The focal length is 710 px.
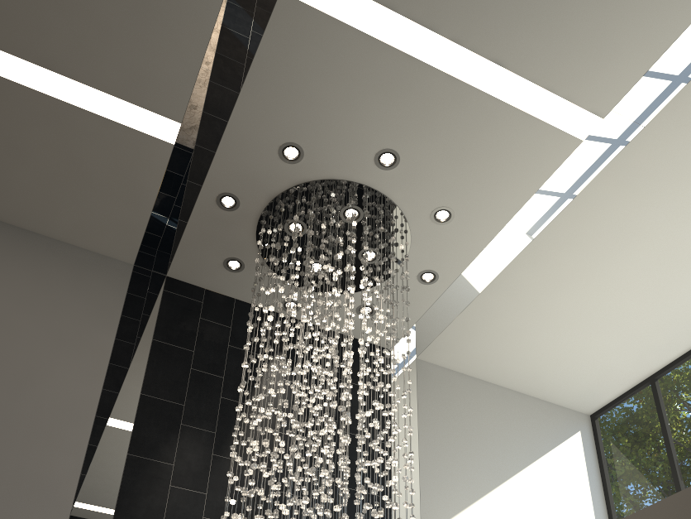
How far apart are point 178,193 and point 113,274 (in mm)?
1042

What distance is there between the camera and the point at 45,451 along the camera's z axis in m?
5.00

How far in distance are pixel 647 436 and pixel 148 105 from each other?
5623 millimetres

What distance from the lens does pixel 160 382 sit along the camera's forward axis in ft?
19.1

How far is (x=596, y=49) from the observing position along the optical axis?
4.95 m

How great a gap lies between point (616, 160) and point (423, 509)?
3245 mm

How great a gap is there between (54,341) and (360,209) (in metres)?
2.67

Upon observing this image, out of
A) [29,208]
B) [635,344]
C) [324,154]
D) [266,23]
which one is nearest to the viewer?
[266,23]

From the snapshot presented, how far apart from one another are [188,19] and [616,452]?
5.85 meters

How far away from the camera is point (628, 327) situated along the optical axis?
690 centimetres

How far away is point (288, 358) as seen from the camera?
21.6 ft

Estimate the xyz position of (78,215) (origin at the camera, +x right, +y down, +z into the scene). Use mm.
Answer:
(-2218, -352, 6067)

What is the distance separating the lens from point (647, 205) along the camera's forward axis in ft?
19.2

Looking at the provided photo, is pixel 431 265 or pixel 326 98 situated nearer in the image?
pixel 326 98

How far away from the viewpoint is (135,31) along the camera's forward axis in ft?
16.2

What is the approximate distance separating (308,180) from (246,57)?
1054mm

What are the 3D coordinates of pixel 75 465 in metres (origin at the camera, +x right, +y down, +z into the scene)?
(-2.00, 1.49, 5.03)

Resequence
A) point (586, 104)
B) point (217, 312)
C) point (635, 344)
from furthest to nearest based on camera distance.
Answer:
point (635, 344)
point (217, 312)
point (586, 104)

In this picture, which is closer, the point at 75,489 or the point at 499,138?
the point at 75,489

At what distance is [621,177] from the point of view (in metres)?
5.65

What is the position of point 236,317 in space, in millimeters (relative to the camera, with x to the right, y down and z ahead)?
(-1006, 532, 6618)

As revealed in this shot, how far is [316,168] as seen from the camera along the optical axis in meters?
5.67

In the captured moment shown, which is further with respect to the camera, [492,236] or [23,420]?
[492,236]
